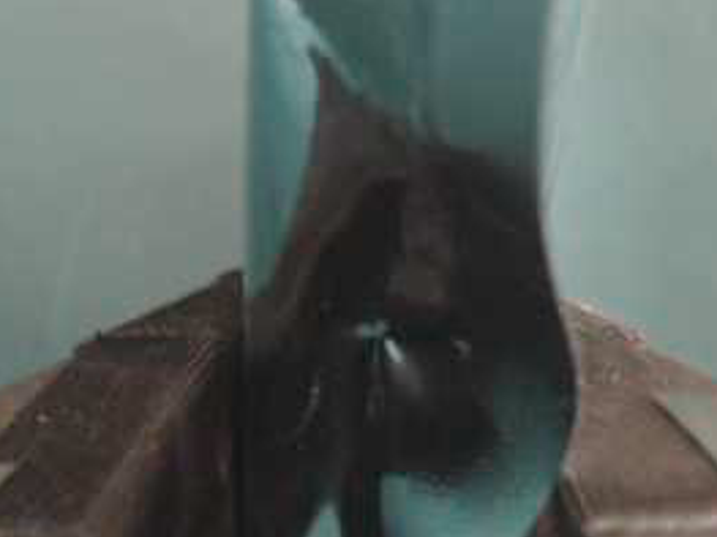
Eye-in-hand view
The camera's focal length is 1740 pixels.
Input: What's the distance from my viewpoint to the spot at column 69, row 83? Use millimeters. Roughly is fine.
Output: About 184 mm.
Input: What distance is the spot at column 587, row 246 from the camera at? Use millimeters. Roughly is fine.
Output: Looks like 180 mm.
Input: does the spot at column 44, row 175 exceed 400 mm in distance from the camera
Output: No.
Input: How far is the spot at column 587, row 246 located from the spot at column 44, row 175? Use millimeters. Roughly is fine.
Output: Somewhere around 56 mm.
